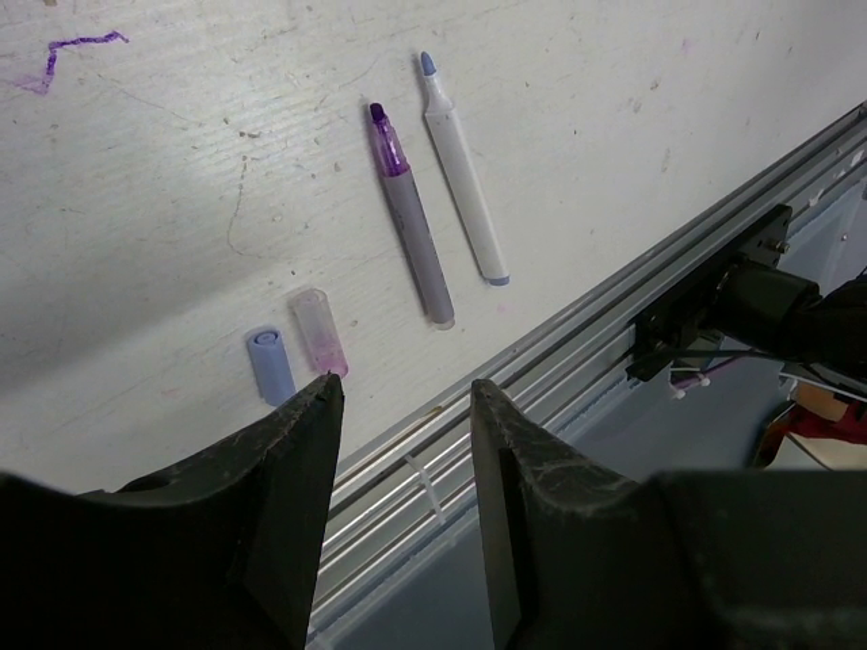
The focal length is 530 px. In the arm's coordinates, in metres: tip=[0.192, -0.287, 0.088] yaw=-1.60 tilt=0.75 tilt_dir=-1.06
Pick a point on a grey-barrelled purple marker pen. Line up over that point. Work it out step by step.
Grey-barrelled purple marker pen: pixel (398, 182)
Spot straight below the gripper: (286, 297)
Error right in the picture ≈ 0.045 m
Error up in the picture ≈ 0.037 m
Picture right, in the arm's axes = (cos(yaw), sin(yaw)) = (cos(-1.60), sin(-1.60)) = (-0.029, -1.000)
Picture up, in the arm's axes = (-sin(yaw), cos(yaw)) = (1.000, -0.029)
Move = error right · picture right + error up · picture up = 0.045 · (-0.029, -1.000) + 0.037 · (1.000, -0.029) = (0.036, -0.046) m
Target = tip + move = (0.192, -0.287) + (0.036, -0.046) = (0.228, -0.333) m
Length of the move = √(0.036² + (-0.046)²) = 0.058 m
Lined up before moving (within 0.02 m)? 0.058 ≥ 0.02, so no
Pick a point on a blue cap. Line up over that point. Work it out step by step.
Blue cap: pixel (266, 348)
Spot straight below the gripper: (286, 297)
Error right in the picture ≈ -0.014 m
Error up in the picture ≈ -0.014 m
Picture right, in the arm's axes = (cos(yaw), sin(yaw)) = (cos(-1.60), sin(-1.60)) = (-0.029, -1.000)
Picture up, in the arm's axes = (-sin(yaw), cos(yaw)) = (1.000, -0.029)
Move = error right · picture right + error up · picture up = -0.014 · (-0.029, -1.000) + (-0.014) · (1.000, -0.029) = (-0.014, 0.014) m
Target = tip + move = (0.192, -0.287) + (-0.014, 0.014) = (0.178, -0.273) m
Length of the move = √((-0.014)² + 0.014²) = 0.01980 m
Lined up before moving (within 0.02 m)? 0.01980 < 0.02, so yes
